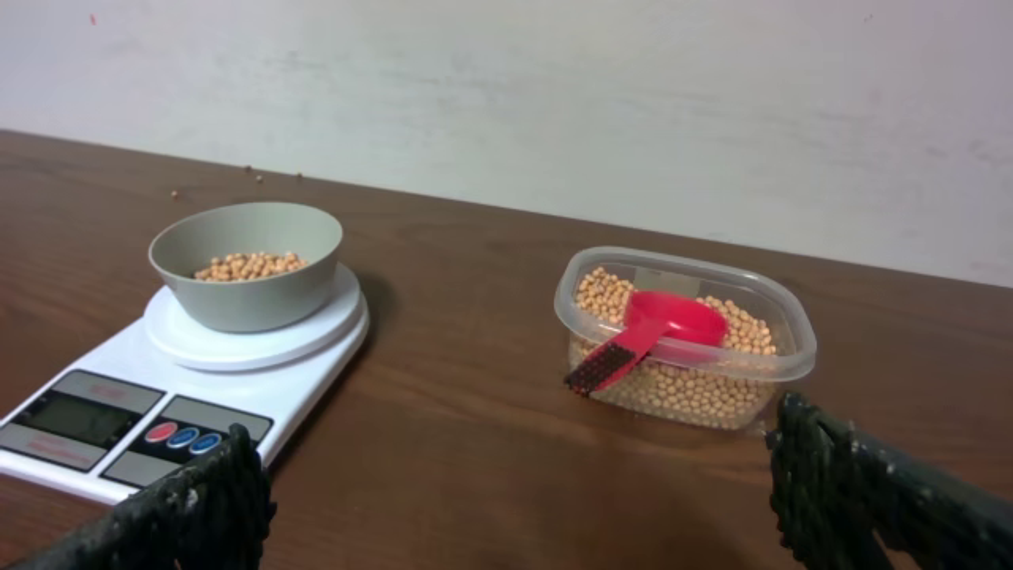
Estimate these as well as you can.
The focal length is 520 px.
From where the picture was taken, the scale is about 29.4 cm away.
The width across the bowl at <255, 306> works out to 11.0 cm.
